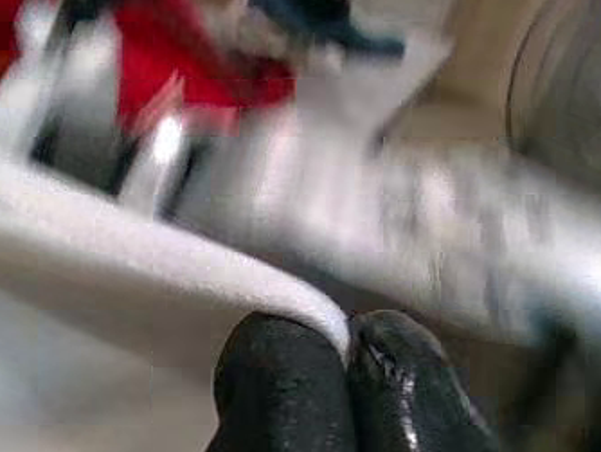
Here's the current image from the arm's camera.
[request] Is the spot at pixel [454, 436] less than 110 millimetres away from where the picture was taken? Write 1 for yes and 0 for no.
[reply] 1
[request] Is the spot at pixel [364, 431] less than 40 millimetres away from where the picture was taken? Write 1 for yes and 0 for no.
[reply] 0
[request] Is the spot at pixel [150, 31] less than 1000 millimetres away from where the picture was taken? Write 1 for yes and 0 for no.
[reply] 1
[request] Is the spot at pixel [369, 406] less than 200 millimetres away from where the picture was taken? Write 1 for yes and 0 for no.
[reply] 1
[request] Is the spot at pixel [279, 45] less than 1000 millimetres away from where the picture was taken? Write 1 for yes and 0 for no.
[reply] 1
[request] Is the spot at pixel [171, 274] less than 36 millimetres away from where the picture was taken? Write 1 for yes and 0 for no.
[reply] 0
